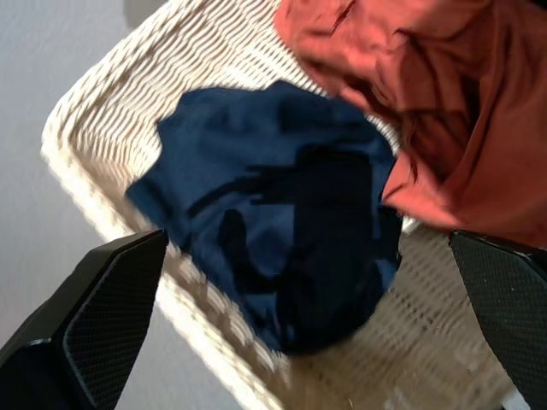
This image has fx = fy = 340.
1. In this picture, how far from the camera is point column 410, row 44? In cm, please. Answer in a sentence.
That's 20.6 cm.
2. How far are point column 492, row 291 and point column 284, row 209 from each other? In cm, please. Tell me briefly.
Somewhere around 13.4 cm.
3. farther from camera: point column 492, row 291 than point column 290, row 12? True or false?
False.
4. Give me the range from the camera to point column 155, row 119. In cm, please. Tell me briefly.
Roughly 26.5 cm.
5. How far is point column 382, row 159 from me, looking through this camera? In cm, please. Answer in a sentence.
That's 23.5 cm.
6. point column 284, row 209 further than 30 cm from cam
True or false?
False.
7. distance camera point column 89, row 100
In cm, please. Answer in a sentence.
I'd say 23.5 cm.
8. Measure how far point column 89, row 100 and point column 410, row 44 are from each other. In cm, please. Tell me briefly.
Approximately 21.8 cm.
